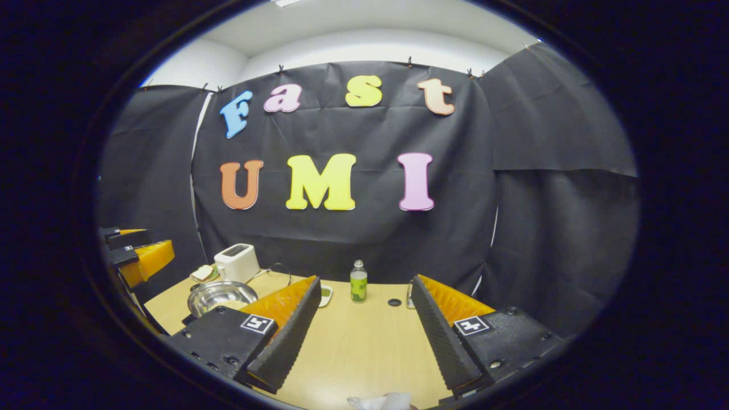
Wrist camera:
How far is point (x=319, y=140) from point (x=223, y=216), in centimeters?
76.5 centimeters
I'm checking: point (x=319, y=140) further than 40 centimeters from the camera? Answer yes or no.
Yes
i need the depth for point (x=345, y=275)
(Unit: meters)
0.911 meters
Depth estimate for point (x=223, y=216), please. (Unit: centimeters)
85.8 centimeters
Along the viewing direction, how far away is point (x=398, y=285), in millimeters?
764 millimeters
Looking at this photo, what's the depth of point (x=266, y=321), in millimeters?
65 millimeters
